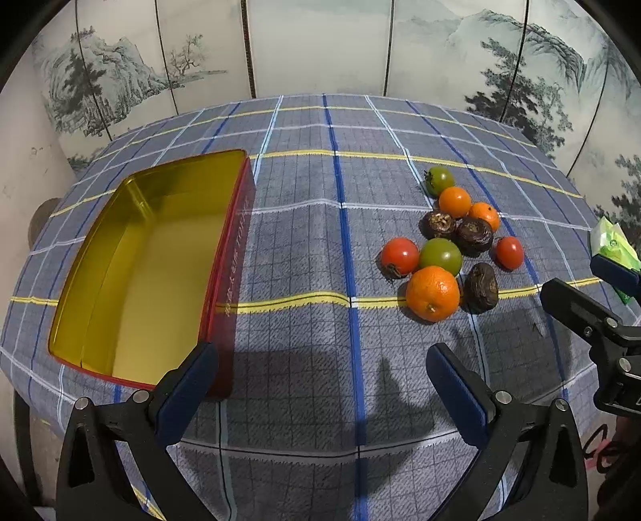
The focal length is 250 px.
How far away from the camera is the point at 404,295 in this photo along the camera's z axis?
190mm

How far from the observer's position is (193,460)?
114 millimetres

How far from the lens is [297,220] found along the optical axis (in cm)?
23.3

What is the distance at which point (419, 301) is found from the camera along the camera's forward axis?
16.1 cm

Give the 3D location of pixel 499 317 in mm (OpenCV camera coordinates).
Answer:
(159, 41, 175)

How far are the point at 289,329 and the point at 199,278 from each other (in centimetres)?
9.6

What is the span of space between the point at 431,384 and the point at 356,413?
0.06 m

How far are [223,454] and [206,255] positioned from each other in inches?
6.71

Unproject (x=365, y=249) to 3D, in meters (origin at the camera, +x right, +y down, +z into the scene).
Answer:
(0.039, -0.019, 0.215)

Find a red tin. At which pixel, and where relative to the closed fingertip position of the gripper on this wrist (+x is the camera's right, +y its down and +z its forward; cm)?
(230, 265), offset (-6.7, -3.9, 4.3)

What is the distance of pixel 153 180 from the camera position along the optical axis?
0.789 feet

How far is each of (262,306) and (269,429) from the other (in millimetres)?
92

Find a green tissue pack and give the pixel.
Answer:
[615, 251]

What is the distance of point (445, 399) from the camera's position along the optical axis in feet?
0.26

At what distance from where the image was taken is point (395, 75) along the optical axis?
66.9cm

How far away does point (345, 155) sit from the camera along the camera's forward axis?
309 millimetres

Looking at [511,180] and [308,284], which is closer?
[308,284]

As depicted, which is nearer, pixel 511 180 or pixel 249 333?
pixel 249 333

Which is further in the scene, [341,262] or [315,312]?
[341,262]
